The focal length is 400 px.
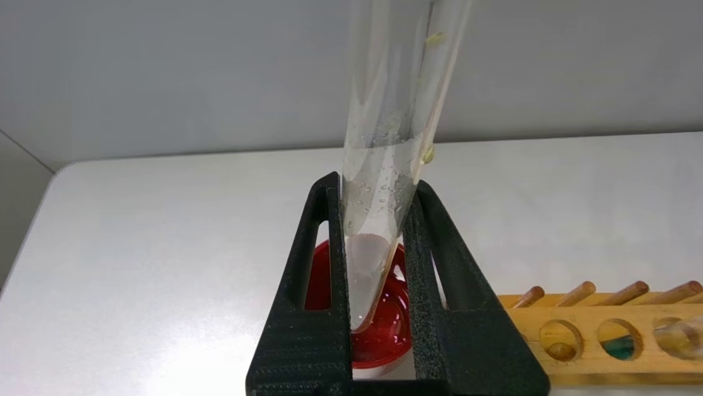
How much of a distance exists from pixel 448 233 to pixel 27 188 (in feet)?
1.849

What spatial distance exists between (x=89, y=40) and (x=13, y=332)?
0.259 m

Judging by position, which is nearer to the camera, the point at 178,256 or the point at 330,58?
the point at 330,58

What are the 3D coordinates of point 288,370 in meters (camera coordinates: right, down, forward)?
(-0.011, 0.030, 0.070)

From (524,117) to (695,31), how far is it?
0.126 m

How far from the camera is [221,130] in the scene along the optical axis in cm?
38.5

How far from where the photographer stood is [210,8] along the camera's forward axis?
0.276 meters

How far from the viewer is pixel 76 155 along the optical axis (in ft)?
1.372

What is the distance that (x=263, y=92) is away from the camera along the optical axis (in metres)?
0.344

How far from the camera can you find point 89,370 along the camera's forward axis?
0.313m

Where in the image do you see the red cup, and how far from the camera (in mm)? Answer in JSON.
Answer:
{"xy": [389, 334], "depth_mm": 270}

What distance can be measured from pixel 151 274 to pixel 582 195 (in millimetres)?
390

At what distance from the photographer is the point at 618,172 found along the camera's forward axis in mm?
370

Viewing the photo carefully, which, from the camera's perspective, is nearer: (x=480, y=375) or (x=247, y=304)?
(x=480, y=375)

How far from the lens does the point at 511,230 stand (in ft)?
1.144

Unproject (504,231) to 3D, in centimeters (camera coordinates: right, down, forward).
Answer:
(13.1, 2.9, 34.8)

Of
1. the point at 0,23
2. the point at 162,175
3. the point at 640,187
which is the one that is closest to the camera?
the point at 0,23

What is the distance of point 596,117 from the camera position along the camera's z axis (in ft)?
1.234
